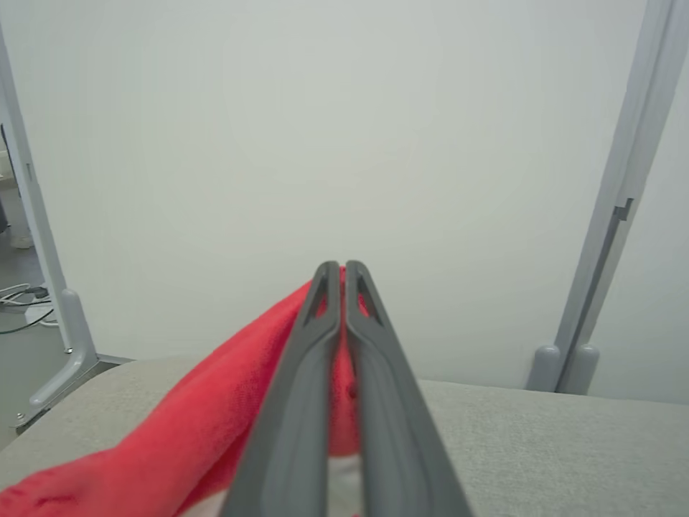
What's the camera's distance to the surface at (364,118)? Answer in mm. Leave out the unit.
511
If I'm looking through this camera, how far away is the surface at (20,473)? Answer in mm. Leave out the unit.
268
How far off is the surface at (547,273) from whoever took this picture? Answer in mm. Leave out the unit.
548
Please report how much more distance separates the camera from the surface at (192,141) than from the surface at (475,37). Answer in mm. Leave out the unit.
115
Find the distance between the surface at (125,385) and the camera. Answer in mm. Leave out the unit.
361
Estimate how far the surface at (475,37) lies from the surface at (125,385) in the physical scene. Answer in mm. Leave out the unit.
590
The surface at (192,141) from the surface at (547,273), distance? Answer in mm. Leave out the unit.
609
